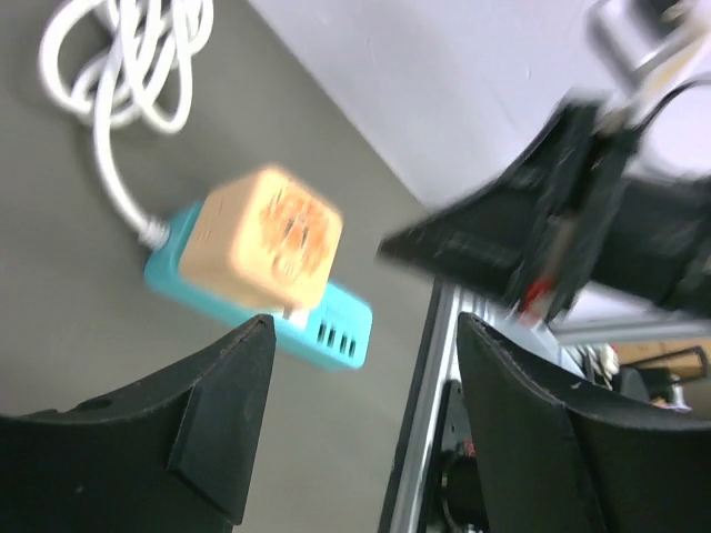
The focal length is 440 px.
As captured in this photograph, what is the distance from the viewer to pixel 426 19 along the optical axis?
36.8 centimetres

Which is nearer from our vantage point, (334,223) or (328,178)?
(334,223)

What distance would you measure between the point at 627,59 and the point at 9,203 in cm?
28.5

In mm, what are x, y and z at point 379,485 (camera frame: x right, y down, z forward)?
(15, 179, 353)

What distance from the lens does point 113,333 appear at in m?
0.22

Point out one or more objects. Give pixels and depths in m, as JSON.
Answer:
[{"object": "plug", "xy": [267, 250], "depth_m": 0.197}, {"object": "strip", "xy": [339, 325], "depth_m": 0.307}]

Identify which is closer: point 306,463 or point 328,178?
point 306,463

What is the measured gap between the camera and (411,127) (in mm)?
461

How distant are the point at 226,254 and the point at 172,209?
0.312ft

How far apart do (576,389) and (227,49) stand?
32.4 cm

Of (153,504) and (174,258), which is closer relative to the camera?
(153,504)

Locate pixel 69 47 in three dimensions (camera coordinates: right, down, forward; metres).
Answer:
(-0.158, -0.119, 0.232)

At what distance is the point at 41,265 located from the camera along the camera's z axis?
20.5 cm

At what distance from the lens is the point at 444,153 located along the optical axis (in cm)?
47.9

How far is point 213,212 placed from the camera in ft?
0.69

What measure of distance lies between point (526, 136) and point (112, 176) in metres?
0.37

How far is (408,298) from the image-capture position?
1.409 feet

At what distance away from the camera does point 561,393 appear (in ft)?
0.26
